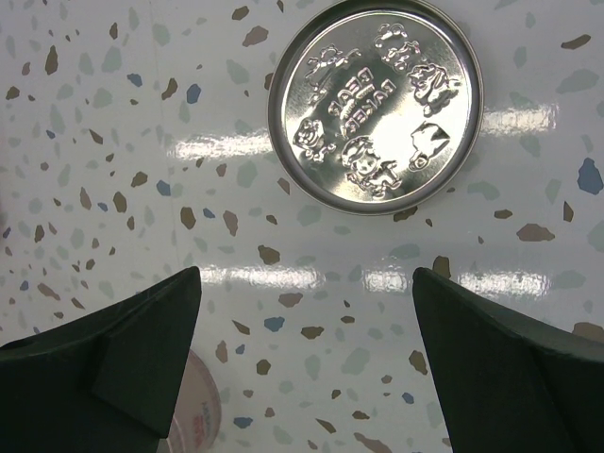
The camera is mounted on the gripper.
Q1. Report the depth value at the surface at x=77, y=149.
A1. About 33 cm

Q2. What depth would a depth sensor at the camera report for the surface at x=67, y=387?
A2. About 7 cm

Q3. Give a pixel on the round silver lid, and its distance along the optical axis in centimeters. (Use "not visible" if it's out of view.)
A3. x=375, y=104, 25 cm

